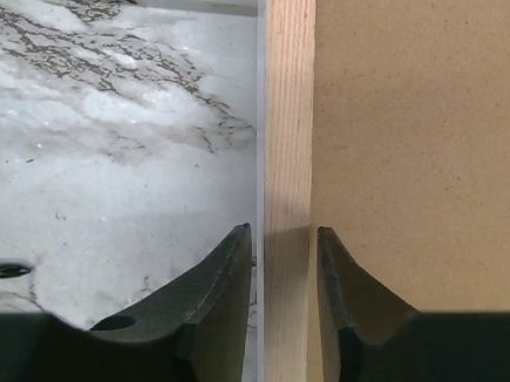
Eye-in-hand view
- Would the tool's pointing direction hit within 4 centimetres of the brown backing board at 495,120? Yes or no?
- No
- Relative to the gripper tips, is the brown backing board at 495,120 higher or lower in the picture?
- Higher
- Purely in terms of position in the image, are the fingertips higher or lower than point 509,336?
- Higher
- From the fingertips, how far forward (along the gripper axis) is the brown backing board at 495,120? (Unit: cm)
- 5 centimetres
